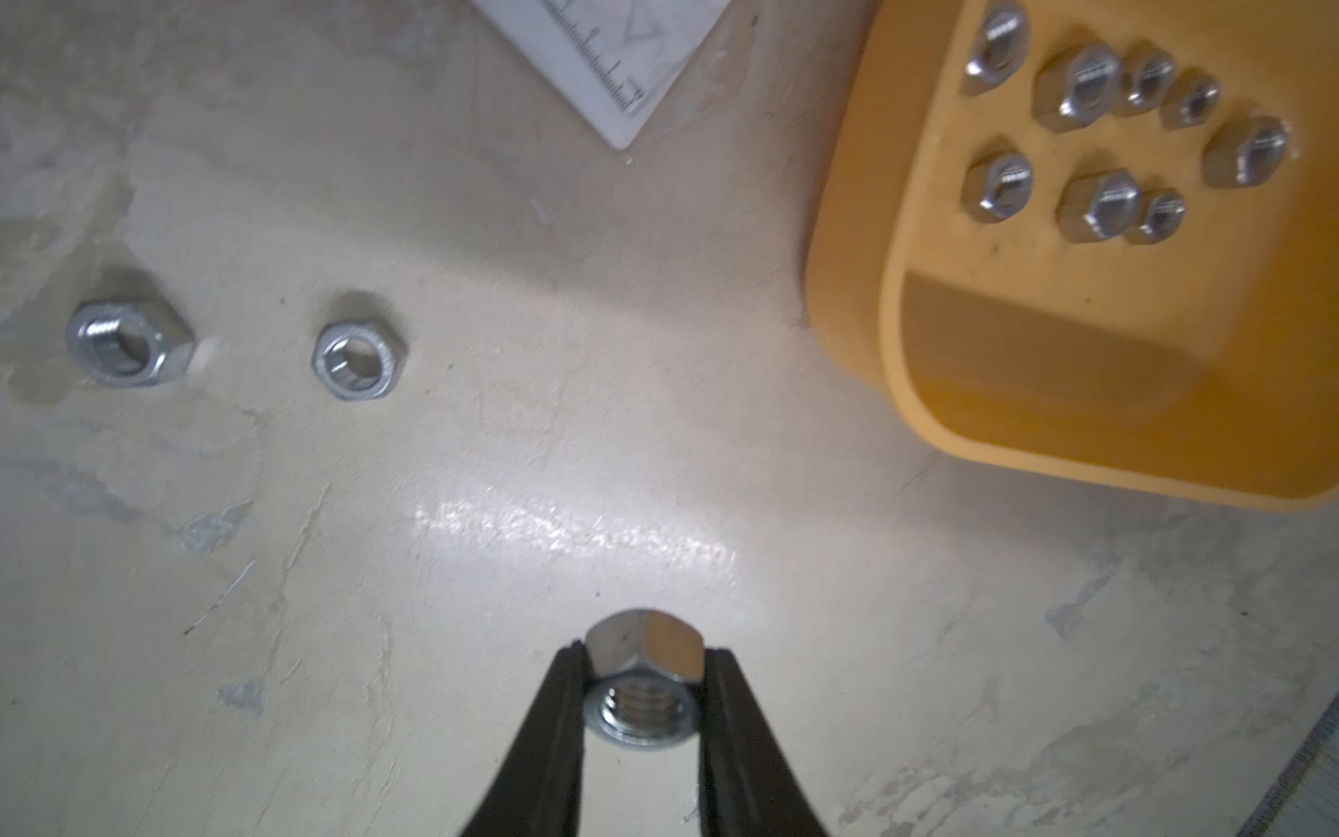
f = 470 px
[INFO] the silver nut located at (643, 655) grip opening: 0.019 metres
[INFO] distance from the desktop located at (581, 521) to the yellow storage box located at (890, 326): 0.131 metres
